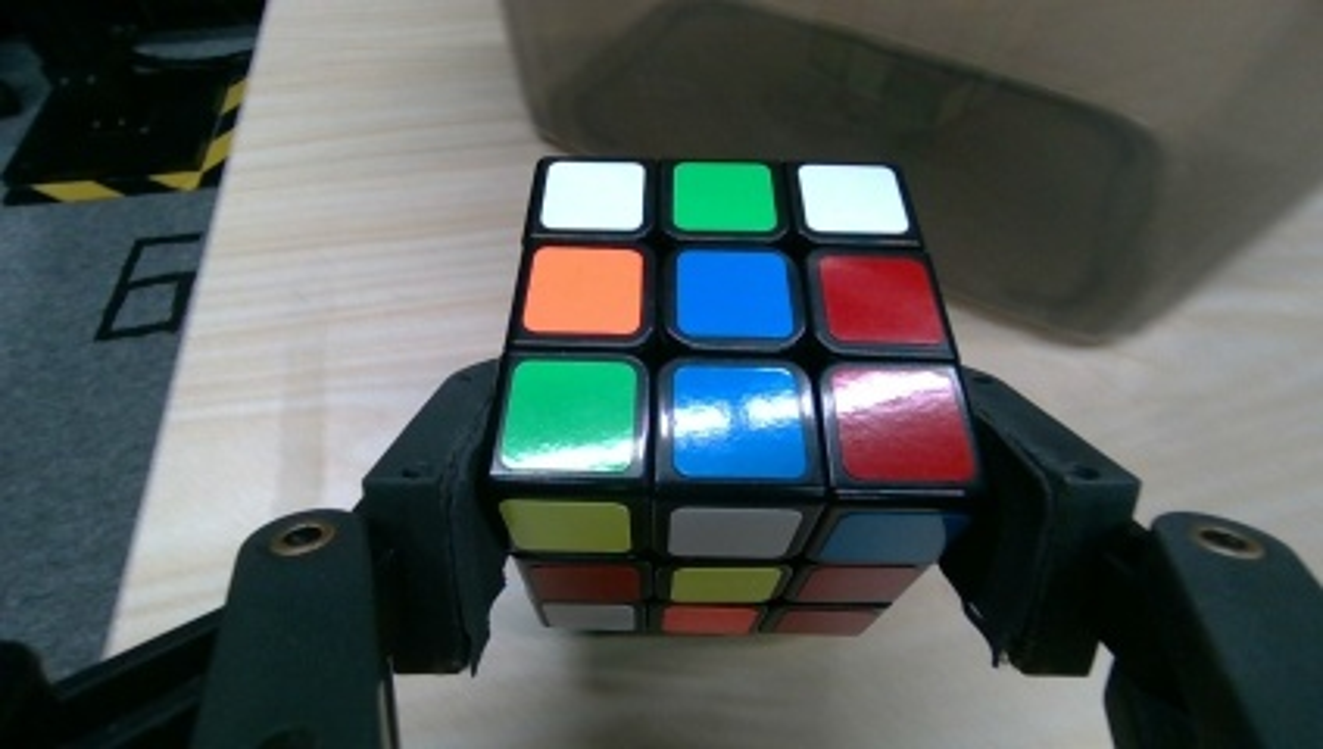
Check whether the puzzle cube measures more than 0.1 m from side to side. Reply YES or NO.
NO

